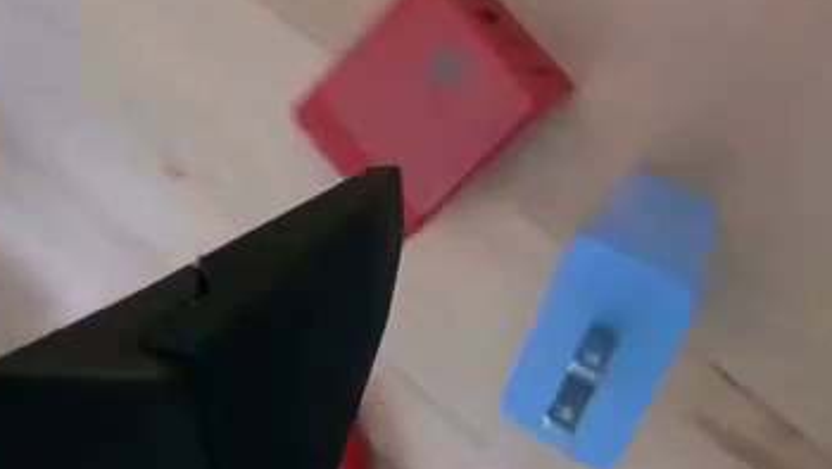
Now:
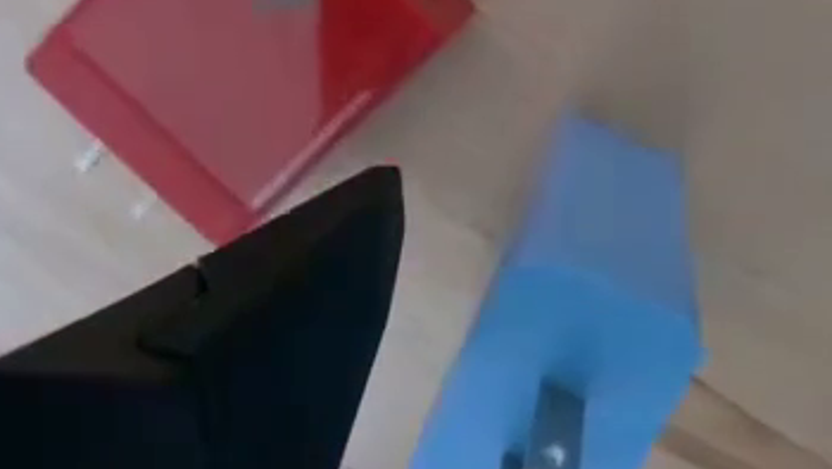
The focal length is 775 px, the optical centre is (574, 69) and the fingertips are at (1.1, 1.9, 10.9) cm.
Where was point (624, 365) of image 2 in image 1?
[646, 321]
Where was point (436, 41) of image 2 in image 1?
[541, 109]
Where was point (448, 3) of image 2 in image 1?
[551, 83]
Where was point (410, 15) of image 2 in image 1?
[525, 91]
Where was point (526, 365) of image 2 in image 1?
[581, 317]
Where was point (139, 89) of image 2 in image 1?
[360, 135]
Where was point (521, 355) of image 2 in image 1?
[578, 310]
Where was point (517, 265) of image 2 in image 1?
[577, 250]
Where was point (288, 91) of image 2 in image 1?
[445, 140]
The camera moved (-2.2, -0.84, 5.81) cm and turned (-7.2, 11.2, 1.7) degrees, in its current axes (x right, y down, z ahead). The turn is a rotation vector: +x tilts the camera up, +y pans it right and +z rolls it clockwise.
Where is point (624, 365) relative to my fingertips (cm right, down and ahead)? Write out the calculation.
In image 1: (646, 321)
Lens distortion: small
Without the rotation = (646, 321) rotated by (7.2, -11.2, -1.7) degrees = (500, 217)
Parallax in y = 217 - 365 = -148 px
Pixels from centre = 217 - 69 = 148 px
Depth = (focal length * move down - pixels from centre * move ahead) / parallax = (775 * (-0.84) - 148 * 5.81) / (-148) = (-651 - 859.88) / (-148) = -1510.88 / (-148) = 10.2 cm
Right of the camera = (x - centre x) * depth / focal length = (624 - 574) * 10.2 / 775 = 0.7 cm
Down from the camera = (y - centre y) * depth / focal length = (365 - 69) * 10.2 / 775 = 3.9 cm
Offset = (right, down, depth) - fingertips = (0.7, 3.9, 10.2) - (1.1, 1.9, 10.9) = (-0.4, 2.0, -0.7) cm
Between the fingers? maybe
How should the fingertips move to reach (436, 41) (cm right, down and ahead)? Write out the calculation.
In image 1: (541, 109)
Lens distortion: small
Without the rotation = (541, 109) rotated by (7.2, -11.2, -1.7) degrees = (385, 14)
Parallax in x = 385 - 436 = -51 px
Pixels from centre = 385 - 574 = -189 px
Depth = (focal length * move right - pixels from centre * move ahead) / parallax = (775 * (-2.2) - (-189) * 5.81) / (-51) = (-1705 - (-1098.09)) / (-51) = -606.91 / (-51) = 11.9 cm
Right of the camera = (x - centre x) * depth / focal length = (436 - 574) * 11.9 / 775 = -2.1 cm
Down from the camera = (y - centre y) * depth / focal length = (41 - 69) * 11.9 / 775 = -0.4 cm
Offset = (right, down, depth) - fingertips = (-2.1, -0.4, 11.9) - (1.1, 1.9, 10.9) = (-3.2, -2.3, 1.0) cm
Between the fingers? no
